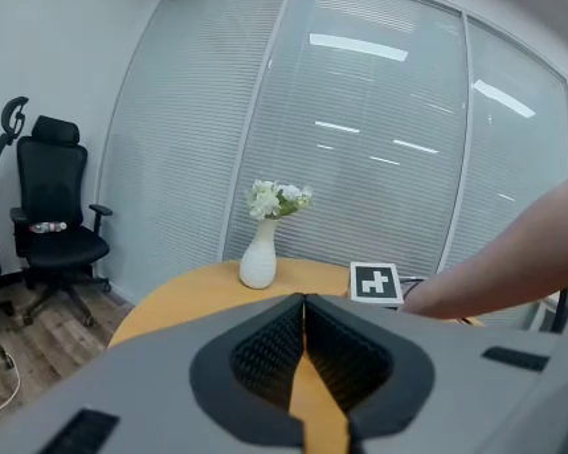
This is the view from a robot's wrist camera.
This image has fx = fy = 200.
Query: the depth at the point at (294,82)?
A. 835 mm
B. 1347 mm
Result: A
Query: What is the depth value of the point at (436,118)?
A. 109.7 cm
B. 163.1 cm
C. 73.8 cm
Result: C
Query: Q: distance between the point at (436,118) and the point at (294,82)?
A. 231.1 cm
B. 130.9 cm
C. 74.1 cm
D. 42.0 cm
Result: C
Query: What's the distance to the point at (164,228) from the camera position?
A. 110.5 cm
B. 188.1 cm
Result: A
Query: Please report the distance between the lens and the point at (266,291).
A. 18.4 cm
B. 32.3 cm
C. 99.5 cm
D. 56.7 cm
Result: D
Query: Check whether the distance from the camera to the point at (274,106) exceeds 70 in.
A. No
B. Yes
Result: A
